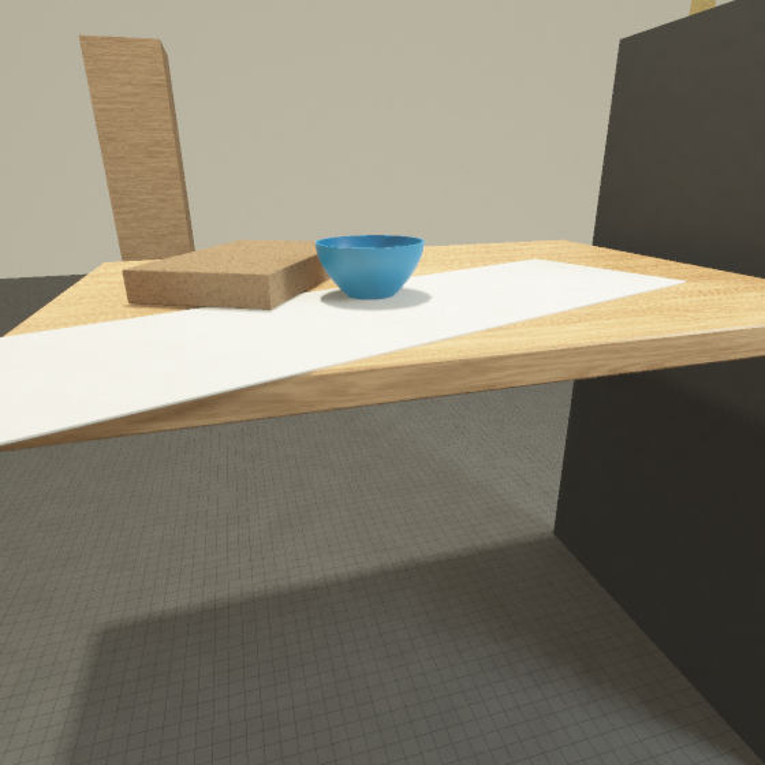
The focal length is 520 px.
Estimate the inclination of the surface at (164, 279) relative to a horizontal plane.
~89°.
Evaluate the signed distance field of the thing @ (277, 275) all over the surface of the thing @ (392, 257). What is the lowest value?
~0.023 metres.
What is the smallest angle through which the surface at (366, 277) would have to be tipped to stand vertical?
~31°.
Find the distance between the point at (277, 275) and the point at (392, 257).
~0.106 metres.
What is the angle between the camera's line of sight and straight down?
~68°.
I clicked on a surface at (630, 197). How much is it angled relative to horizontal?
~90°.
